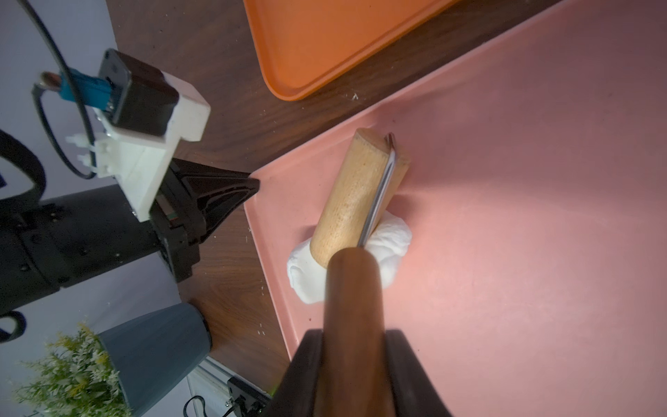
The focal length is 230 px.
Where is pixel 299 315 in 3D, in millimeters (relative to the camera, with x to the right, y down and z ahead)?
(-46, 113, 268)

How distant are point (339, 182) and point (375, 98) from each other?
7.6 cm

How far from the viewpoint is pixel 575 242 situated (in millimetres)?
130

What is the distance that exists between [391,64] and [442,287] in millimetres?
155

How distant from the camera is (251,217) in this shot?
265 mm

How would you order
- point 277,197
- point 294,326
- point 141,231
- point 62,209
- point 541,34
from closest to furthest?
point 541,34, point 62,209, point 141,231, point 277,197, point 294,326

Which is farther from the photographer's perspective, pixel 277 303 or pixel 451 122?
pixel 277 303

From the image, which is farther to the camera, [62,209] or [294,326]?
[294,326]

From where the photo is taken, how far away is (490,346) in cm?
16.4

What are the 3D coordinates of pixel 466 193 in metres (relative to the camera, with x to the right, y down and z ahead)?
(0.083, -0.010, 0.154)

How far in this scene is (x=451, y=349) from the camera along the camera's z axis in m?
0.178

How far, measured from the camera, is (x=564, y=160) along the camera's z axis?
0.127 meters

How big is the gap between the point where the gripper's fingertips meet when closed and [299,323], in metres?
0.195

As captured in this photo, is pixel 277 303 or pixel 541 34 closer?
pixel 541 34

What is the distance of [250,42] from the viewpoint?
23.2 cm

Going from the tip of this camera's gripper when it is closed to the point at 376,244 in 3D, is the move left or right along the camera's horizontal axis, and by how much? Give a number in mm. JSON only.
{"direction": "right", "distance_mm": 24}

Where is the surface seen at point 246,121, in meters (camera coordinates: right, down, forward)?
(-0.100, -0.088, 0.253)

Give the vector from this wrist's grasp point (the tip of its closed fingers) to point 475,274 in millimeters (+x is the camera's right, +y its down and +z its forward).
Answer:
(92, -10, 65)

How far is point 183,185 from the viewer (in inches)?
8.17

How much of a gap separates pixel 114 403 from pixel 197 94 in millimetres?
452

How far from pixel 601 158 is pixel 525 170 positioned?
31 mm

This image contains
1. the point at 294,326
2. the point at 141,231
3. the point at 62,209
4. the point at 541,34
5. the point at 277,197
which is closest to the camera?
the point at 541,34

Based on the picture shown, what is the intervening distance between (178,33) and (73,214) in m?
0.247

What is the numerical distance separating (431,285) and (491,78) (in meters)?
0.132

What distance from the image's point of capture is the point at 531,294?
146 mm

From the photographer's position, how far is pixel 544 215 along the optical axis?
0.443 feet

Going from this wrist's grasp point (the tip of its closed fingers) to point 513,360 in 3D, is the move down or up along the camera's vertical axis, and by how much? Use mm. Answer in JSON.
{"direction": "down", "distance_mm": 45}
